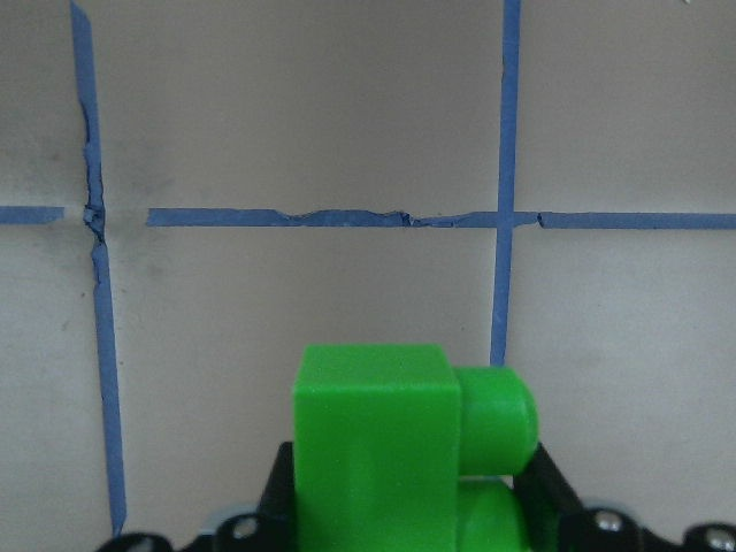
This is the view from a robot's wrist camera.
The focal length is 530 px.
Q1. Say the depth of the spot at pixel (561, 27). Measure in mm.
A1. 310mm

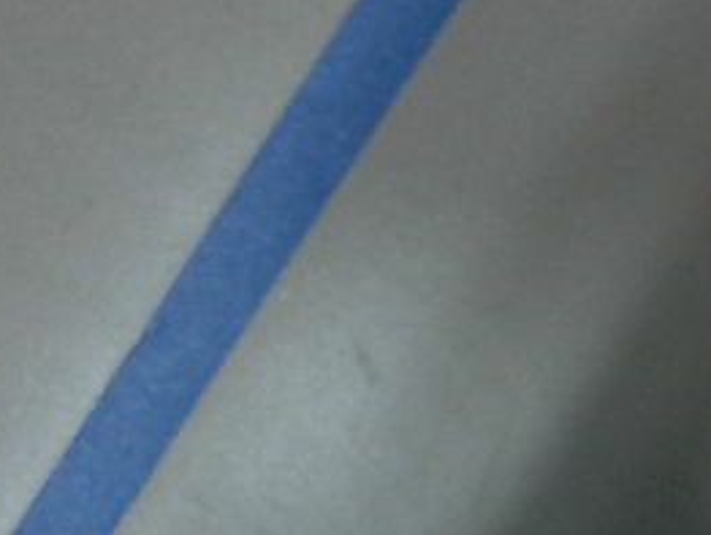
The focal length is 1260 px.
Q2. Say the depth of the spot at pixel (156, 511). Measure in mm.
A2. 152mm

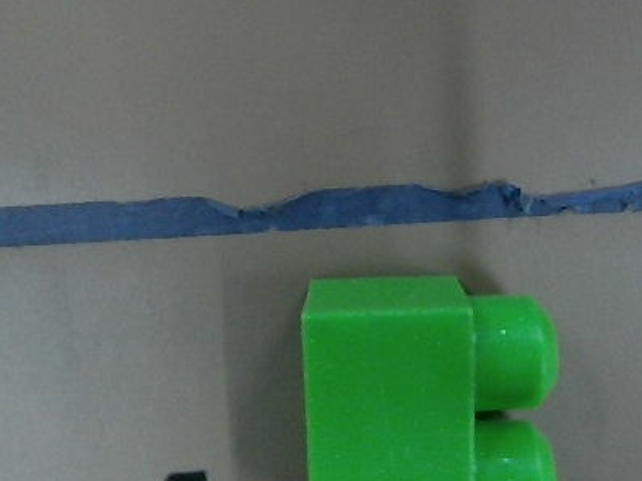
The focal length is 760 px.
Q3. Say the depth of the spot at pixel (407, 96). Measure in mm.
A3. 186mm

